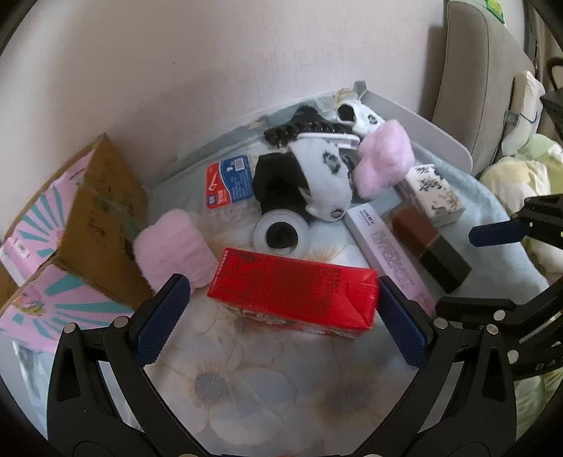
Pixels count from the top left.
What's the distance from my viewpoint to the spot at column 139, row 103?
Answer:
Roughly 18.1 centimetres from the viewpoint.
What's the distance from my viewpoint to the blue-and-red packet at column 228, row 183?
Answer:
Roughly 20.8 centimetres from the viewpoint.
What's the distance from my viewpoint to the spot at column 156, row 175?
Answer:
Roughly 24.2 centimetres from the viewpoint.
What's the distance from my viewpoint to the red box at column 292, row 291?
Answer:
Roughly 9.6 centimetres from the viewpoint.
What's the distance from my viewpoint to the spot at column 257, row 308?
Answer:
Roughly 9.5 centimetres from the viewpoint.
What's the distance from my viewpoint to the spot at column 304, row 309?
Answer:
Roughly 9.0 centimetres from the viewpoint.
